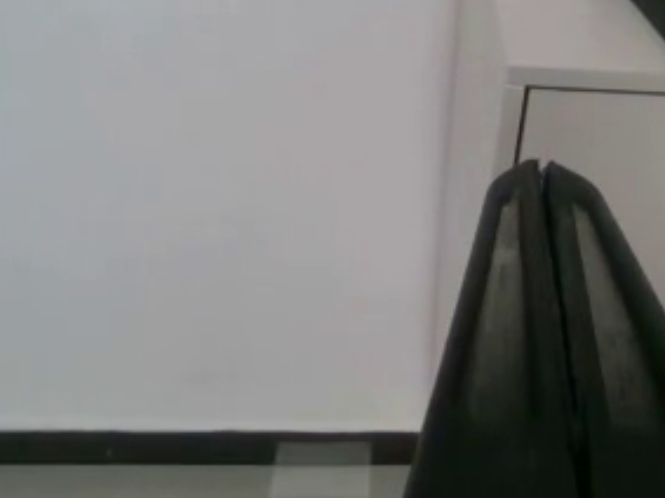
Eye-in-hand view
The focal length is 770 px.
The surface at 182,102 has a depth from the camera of 63.5 cm.
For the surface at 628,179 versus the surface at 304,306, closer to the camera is the surface at 628,179.
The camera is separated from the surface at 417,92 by 60.7 cm.
